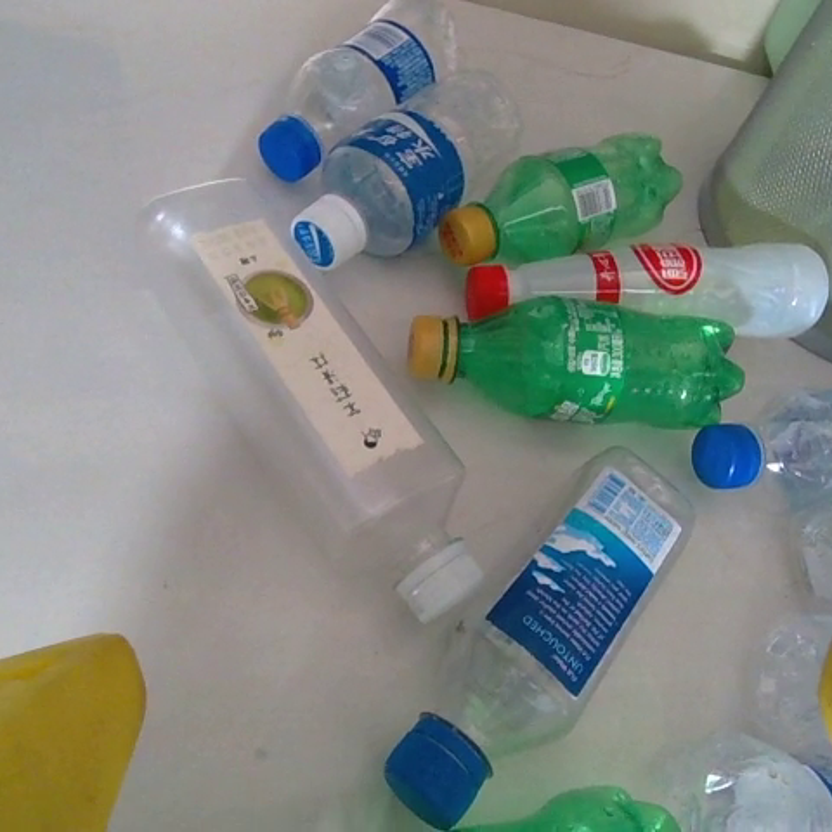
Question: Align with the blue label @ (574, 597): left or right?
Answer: From what I can see, right.

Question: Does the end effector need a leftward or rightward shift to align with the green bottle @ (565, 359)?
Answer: Right for the green bottle @ (565, 359).

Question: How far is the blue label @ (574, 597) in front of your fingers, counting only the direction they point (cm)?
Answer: Roughly 12.3 centimeters ahead of the tips.

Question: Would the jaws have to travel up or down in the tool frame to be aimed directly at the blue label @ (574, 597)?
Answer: In the gripper's frame, pointing straight at the blue label @ (574, 597) requires the gripper to move down.

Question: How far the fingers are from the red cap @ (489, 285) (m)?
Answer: 0.274 meters.

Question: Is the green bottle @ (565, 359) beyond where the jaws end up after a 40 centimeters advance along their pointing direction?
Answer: No

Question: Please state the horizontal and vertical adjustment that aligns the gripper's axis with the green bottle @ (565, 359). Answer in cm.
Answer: You'd move 4.0 centimeters to the right and 3.7 centimeters down.

